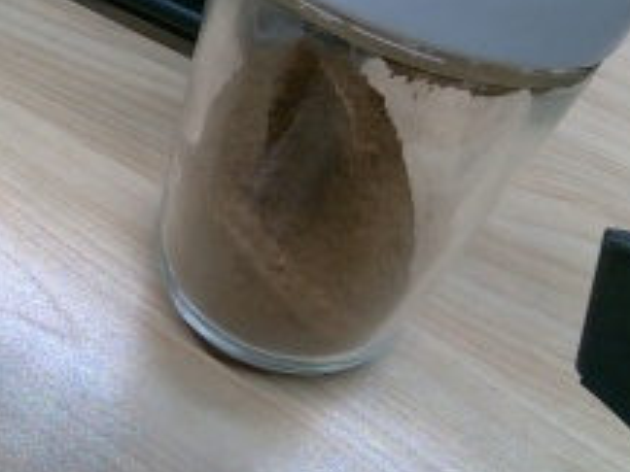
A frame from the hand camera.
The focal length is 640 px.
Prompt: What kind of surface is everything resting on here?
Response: A light wood-grain surface

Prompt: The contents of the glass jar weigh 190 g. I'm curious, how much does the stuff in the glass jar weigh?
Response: 190 g

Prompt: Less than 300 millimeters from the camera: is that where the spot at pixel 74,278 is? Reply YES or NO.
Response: YES

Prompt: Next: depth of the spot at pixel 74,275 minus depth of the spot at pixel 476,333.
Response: around -29 millimeters

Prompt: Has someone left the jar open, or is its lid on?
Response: The jar is closed with its lid on.

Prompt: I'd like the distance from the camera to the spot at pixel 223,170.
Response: around 103 millimeters

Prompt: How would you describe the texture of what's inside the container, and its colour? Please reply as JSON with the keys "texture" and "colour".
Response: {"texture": "powdery", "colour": "brown"}

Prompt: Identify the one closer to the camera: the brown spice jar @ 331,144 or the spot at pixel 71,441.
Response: the brown spice jar @ 331,144

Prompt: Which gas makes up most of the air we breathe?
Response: Nitrogen

